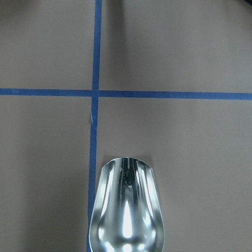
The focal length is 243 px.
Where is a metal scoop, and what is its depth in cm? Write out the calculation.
Position in the image: (125, 212)
Opposite edges: (93, 204), (159, 204)
Size in pixels = 159 - 93 = 66 px
Actual size ~ 9.1 cm
Distance = focal length * actual size / size in pixels = 243 * 9.1 / 66 = 33.5 cm
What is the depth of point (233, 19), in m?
0.36
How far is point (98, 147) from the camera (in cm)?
35.8
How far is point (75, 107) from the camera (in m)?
0.36
